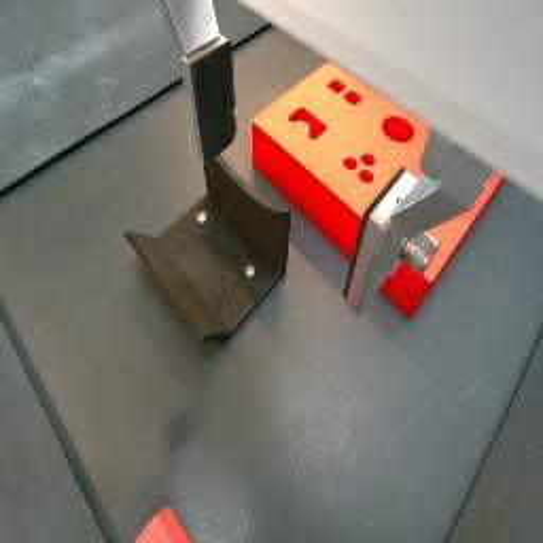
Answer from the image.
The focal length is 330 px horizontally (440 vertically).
(1) Need to know the nearer one: the surface at (x=308, y=308) or the surface at (x=535, y=213).
Solution: surface at (x=308, y=308)
(2) i need the depth for the red board at pixel (x=319, y=181)
Give it in metres. Number only.
Solution: 0.335
(3) Quick one: depth of the fixture at pixel (x=215, y=266)? Give it in metres. Number only.
Solution: 0.338
(4) For this image, determine the depth of the surface at (x=147, y=242). Give it in metres. Number only.
Solution: 0.328
